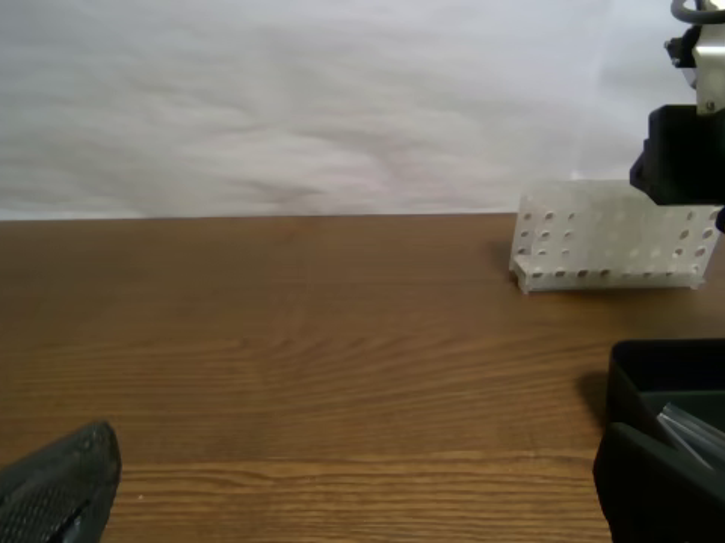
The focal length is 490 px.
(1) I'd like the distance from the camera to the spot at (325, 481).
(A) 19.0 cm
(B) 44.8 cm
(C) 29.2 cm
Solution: (C) 29.2 cm
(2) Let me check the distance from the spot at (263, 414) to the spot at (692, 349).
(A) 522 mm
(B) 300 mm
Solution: (B) 300 mm
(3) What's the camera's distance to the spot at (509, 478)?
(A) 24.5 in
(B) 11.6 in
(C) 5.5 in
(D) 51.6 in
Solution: (B) 11.6 in
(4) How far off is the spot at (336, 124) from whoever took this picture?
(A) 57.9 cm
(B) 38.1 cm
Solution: (A) 57.9 cm
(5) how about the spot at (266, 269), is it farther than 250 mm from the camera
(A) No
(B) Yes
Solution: (B) Yes
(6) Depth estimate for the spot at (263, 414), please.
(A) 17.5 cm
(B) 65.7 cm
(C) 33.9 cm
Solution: (C) 33.9 cm
